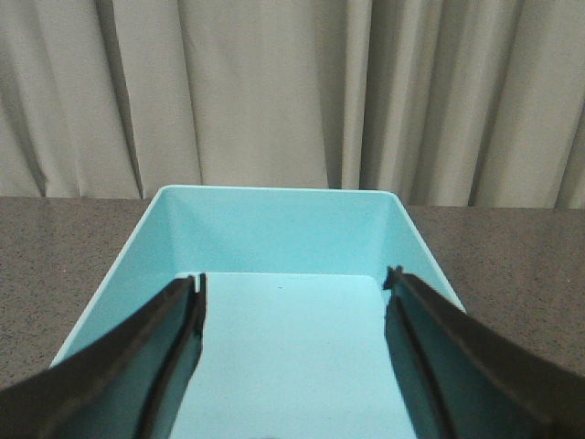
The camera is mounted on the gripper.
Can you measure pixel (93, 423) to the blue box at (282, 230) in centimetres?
40.7
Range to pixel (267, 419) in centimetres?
32.9
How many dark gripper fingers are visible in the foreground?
Two.
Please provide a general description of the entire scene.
A light blue, open-topped bin with no evident contents rests on a brown, speckled surface. Grey curtains hang in vertical folds behind it. Dark, blurred gripper fingers extend into the foreground from the lower left and lower right.
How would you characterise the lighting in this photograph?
Soft and fairly even.
